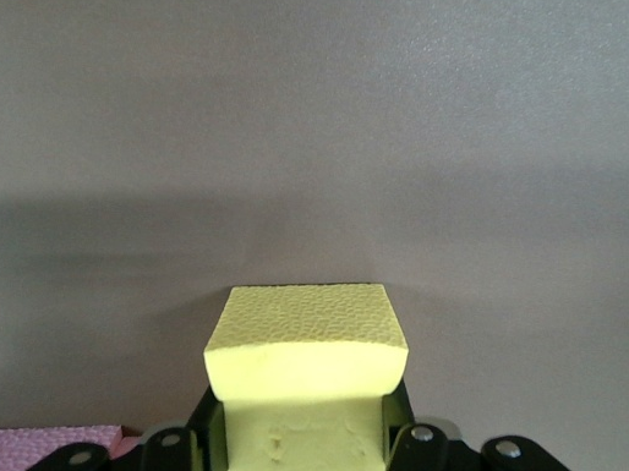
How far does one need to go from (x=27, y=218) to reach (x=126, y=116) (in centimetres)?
5.7

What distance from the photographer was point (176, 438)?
11.8 centimetres

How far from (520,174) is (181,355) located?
15.8cm

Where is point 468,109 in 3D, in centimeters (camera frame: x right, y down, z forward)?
(6.0, -5.0, 18.1)

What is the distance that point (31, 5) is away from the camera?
174mm

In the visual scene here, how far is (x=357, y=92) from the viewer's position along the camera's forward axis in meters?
0.180

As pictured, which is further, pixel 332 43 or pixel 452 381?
pixel 452 381

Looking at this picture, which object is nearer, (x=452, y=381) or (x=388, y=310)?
(x=388, y=310)

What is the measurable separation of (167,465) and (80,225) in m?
0.117

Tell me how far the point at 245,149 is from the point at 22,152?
85 millimetres

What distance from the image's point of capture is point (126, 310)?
0.198 m

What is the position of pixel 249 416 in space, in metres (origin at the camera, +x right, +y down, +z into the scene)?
(-0.018, 0.050, 0.134)

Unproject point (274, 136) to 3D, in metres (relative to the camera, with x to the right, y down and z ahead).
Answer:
(-0.015, -0.038, 0.183)

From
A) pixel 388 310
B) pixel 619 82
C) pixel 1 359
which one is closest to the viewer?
pixel 388 310

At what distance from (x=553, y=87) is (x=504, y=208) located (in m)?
0.051

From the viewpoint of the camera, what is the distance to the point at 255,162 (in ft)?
0.606

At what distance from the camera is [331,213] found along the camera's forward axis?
187mm

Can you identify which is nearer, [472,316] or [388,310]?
[388,310]

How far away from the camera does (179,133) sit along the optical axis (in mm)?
183

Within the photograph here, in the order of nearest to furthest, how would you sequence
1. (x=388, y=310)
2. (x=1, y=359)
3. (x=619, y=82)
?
1. (x=388, y=310)
2. (x=619, y=82)
3. (x=1, y=359)

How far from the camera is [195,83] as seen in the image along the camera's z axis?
0.180 m

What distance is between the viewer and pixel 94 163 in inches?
7.33

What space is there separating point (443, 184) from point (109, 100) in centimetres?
13.3
